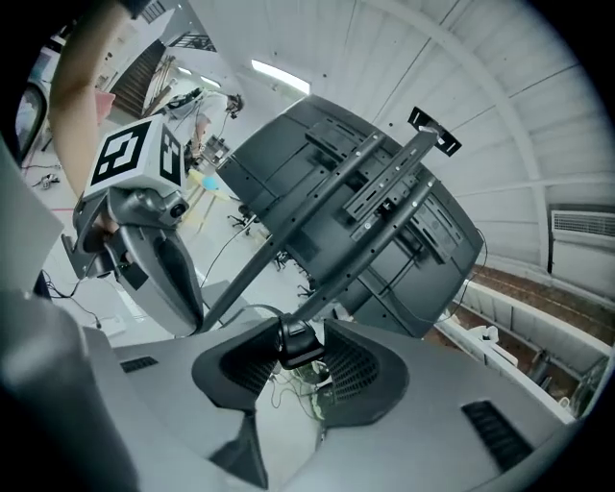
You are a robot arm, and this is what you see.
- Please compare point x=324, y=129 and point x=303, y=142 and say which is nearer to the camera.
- point x=324, y=129
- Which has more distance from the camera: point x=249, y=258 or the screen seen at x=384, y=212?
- point x=249, y=258
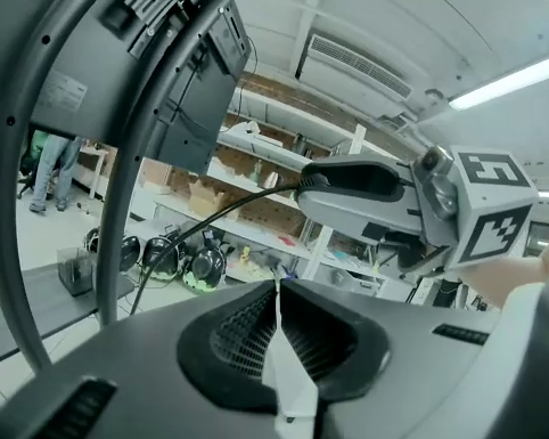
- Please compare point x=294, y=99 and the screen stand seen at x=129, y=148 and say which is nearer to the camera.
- the screen stand seen at x=129, y=148
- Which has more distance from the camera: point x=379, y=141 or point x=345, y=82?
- point x=379, y=141
